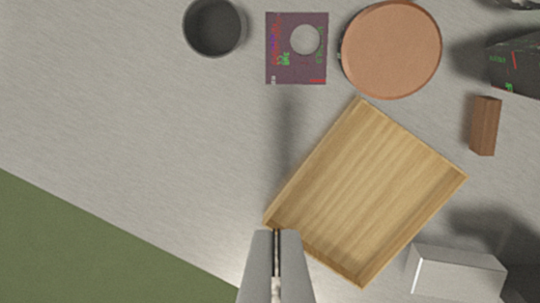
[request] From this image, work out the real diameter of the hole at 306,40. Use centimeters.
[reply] Approx. 2.8 cm
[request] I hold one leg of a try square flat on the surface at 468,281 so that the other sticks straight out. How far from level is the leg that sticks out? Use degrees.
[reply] Approx. 90°
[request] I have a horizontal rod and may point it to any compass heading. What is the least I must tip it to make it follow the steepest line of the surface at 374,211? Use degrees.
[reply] Approx. 0°
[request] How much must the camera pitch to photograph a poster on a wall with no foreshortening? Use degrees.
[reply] Approx. 71°
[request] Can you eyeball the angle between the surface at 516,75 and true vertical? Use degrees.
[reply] Approx. 0°
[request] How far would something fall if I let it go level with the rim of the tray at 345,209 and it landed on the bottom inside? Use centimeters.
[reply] Approx. 1.9 cm
